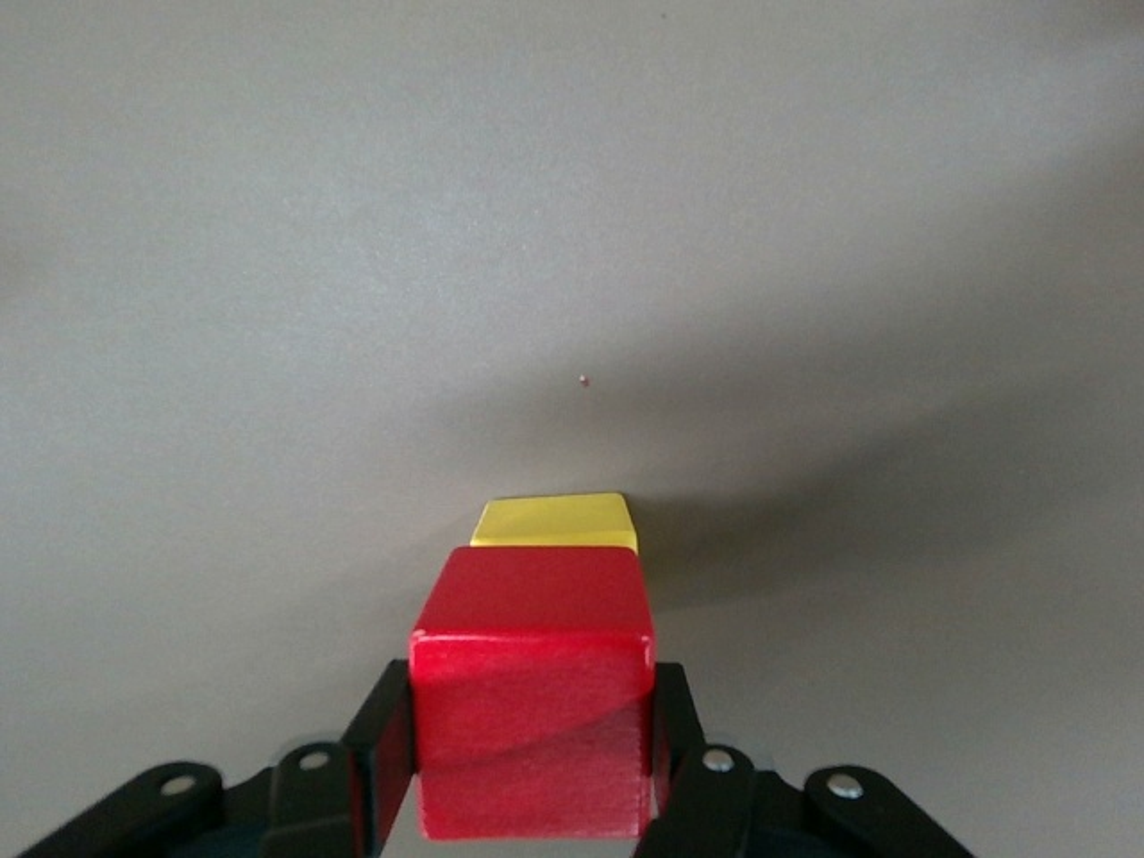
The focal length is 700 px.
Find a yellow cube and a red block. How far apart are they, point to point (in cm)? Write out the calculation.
Yellow cube: pixel (553, 519), depth ≈ 22.6 cm
Red block: pixel (531, 687), depth ≈ 14.4 cm
Gap across the image ≈ 2.5 cm
Depth gap = 22.6 − 14.4 = 8.2 cm
Distance = √(gap across the image² + depth gap²) = √(2.5² + 8.2²) = 8.6 cm
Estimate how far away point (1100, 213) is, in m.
0.240
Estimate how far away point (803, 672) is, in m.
0.267
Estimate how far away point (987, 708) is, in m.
0.272
